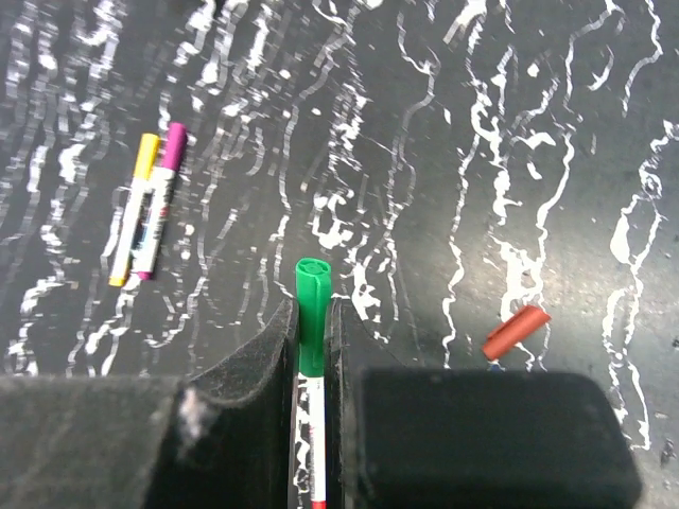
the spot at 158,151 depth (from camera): 38.2 cm
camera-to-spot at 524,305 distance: 25.0 cm
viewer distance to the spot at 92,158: 41.8 cm
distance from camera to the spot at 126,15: 42.9 cm
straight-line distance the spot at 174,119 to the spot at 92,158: 10.8 cm
